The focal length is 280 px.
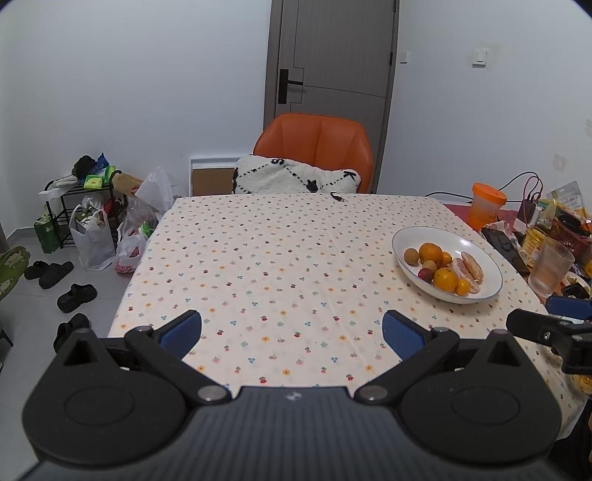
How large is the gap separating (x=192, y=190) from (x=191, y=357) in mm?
1634

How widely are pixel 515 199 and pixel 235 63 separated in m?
1.701

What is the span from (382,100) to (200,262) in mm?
1853

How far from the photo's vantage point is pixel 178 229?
0.495 metres

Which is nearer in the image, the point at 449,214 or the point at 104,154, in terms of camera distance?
the point at 449,214

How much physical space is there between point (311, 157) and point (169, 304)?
92.5 centimetres

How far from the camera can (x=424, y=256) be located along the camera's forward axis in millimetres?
423

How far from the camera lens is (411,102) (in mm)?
1481

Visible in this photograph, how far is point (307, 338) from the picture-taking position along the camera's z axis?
0.307 m

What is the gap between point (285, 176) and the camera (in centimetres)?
99.2

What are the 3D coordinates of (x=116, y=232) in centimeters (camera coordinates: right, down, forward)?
(-119.7, -10.0, 158.1)

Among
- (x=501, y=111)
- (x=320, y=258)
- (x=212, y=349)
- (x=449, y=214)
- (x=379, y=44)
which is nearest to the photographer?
(x=212, y=349)

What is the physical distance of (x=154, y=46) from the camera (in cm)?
122.7

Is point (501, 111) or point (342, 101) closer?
point (501, 111)

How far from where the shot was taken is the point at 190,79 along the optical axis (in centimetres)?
142.1

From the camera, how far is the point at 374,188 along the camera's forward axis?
206.5 cm

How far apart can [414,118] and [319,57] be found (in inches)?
28.68

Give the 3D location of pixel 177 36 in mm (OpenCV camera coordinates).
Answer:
(-734, -1320, 1234)

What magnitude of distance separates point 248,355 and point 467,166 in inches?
52.49

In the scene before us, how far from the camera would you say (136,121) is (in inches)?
57.93

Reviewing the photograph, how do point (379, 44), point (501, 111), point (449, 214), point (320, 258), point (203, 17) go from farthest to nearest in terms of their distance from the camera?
point (379, 44) > point (203, 17) > point (501, 111) > point (449, 214) > point (320, 258)

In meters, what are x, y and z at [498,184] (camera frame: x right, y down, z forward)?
(0.890, -0.272, 0.937)

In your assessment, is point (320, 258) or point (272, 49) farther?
point (272, 49)
